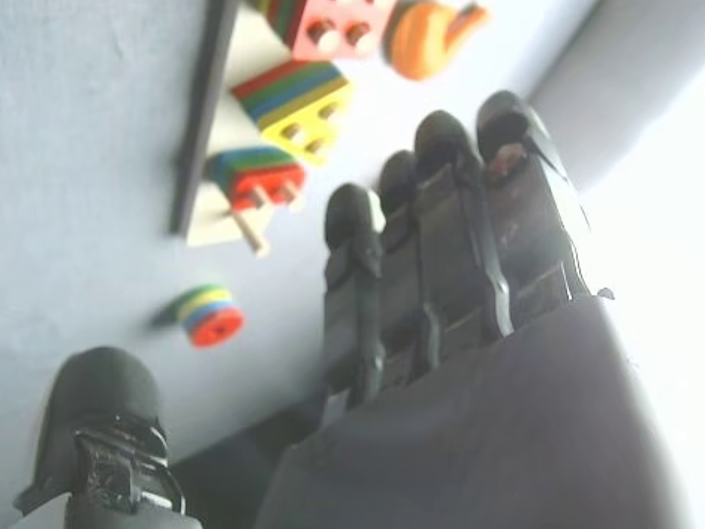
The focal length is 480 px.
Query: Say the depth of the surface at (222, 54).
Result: 8.9 inches
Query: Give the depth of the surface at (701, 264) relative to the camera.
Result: 18.8 inches
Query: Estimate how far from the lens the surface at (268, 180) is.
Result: 10.4 inches
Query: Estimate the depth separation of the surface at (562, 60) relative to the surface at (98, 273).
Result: 4.3 inches
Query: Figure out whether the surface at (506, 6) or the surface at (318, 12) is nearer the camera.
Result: The surface at (318, 12)
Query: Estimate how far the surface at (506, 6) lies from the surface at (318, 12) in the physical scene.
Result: 7.2 inches
